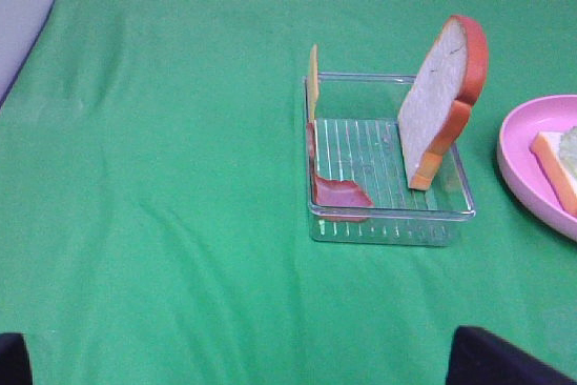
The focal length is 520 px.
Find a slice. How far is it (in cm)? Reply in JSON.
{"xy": [435, 109], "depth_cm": 46.0}
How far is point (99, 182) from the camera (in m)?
0.50
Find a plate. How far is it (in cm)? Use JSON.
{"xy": [552, 113], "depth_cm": 55.1}
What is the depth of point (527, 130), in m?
0.54
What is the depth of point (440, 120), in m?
0.44
